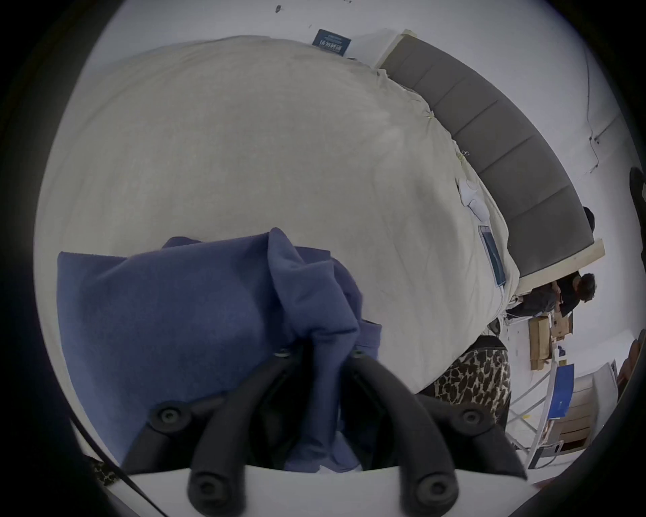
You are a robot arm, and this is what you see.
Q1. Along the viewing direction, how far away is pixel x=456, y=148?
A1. Pixel x=456, y=148 lies at roughly 41.7 cm from the camera.

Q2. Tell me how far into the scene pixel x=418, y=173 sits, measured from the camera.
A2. From the lens, pixel x=418, y=173 is about 28.6 cm away.

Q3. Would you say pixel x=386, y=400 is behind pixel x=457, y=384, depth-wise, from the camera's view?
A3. no

